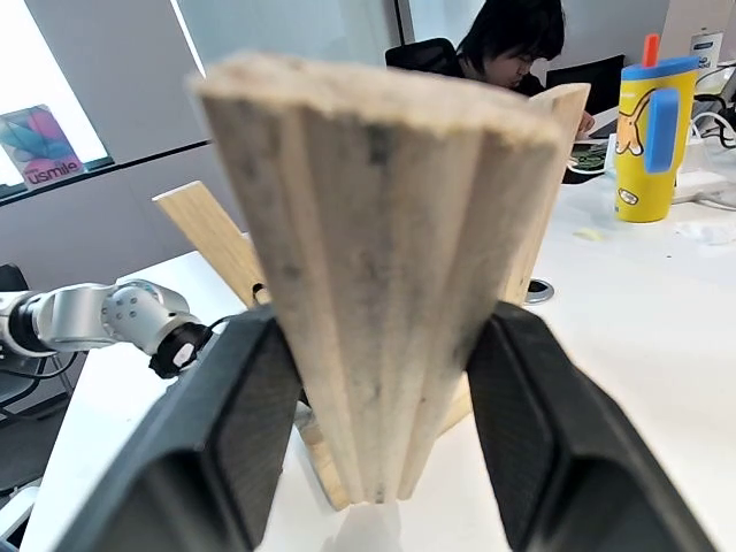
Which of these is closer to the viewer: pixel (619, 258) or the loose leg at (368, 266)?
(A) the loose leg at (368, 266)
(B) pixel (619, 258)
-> A
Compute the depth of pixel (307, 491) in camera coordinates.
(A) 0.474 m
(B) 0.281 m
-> B
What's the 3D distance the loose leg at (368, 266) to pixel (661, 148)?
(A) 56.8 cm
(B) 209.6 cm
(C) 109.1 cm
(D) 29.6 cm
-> A
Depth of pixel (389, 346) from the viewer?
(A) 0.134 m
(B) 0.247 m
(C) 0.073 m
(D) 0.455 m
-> C
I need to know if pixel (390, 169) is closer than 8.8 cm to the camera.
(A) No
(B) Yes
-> B
